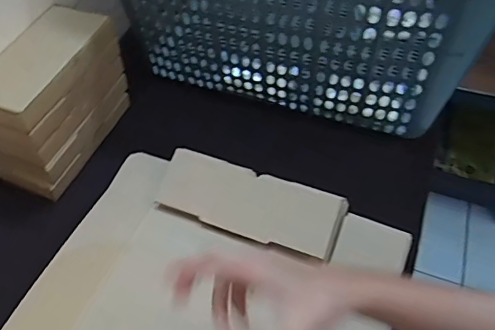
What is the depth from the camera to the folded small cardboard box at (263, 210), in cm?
55.5
